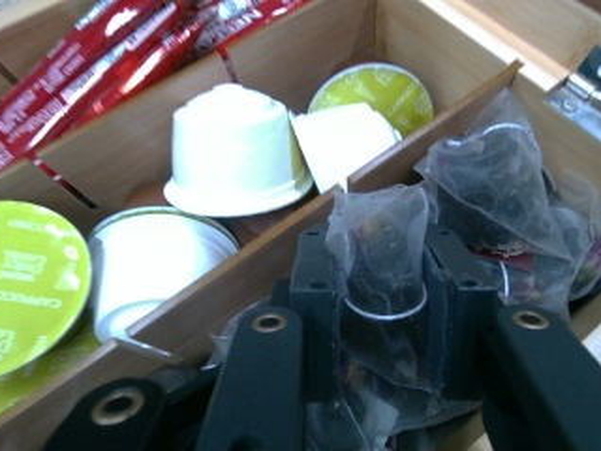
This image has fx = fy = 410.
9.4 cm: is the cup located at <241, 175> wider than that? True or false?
False.
